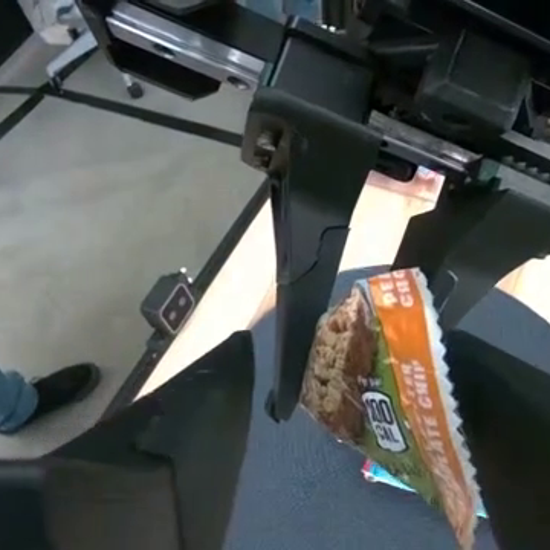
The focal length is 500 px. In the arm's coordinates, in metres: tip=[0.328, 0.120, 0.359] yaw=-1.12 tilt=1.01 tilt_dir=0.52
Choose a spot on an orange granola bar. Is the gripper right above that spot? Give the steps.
Orange granola bar: at (394, 381)
Going straight down, the gripper lands at: (360, 355)
Error right in the image ~ 0.005 m
Error up in the image ~ -0.017 m
Image right, in the arm's axes = (cos(yaw), sin(yaw)) = (cos(-1.12), sin(-1.12)) = (0.436, -0.900)
Image up, in the arm's axes = (-sin(yaw), cos(yaw)) = (0.900, 0.436)
Move = error right * image right + error up * image up = 0.005 * (0.436, -0.900) + (-0.017) * (0.900, 0.436) = (-0.013, -0.012) m
Goal = tip + move = (0.328, 0.120) + (-0.013, -0.012) = (0.315, 0.108) m
Distance to move = sqrt((-0.013)**2 + (-0.012)**2) = 0.018 m
Lined up (within 0.02 m)? 0.018 < 0.02, so yes
